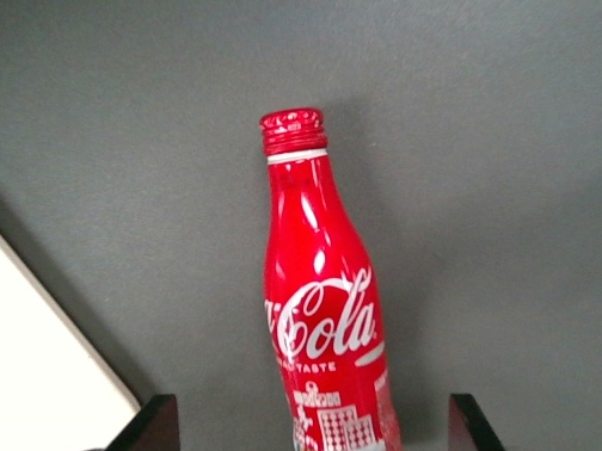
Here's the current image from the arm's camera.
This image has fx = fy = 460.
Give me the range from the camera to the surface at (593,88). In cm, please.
The surface at (593,88) sits about 20.9cm away.
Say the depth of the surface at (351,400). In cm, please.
It's roughly 19.4cm from the lens.
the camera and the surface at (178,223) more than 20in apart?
No
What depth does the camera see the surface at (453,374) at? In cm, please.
I'd estimate 23.6cm.
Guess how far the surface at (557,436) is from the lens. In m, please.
Around 0.233m.
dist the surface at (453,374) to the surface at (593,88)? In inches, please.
Approximately 6.2in.
